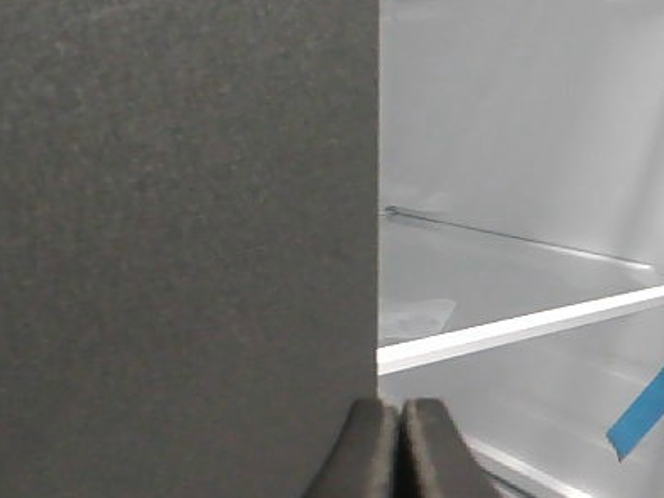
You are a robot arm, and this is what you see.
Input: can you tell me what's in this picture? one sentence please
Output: a close-up of a plain dark grey surface on the left, with a pale, white-edged shelf and a bit of blue tape to the right, and the dark tips of a gripper at the bottom.
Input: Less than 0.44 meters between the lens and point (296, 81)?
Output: yes
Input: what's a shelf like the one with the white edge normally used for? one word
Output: storage
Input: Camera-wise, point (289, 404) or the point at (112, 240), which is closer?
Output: point at (112, 240)
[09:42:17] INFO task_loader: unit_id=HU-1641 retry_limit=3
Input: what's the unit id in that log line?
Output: HU-1641
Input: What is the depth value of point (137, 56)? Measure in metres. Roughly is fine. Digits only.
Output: 0.18
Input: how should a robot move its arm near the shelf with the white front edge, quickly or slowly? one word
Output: slowly
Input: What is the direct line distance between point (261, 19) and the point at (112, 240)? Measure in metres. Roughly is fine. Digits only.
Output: 0.06
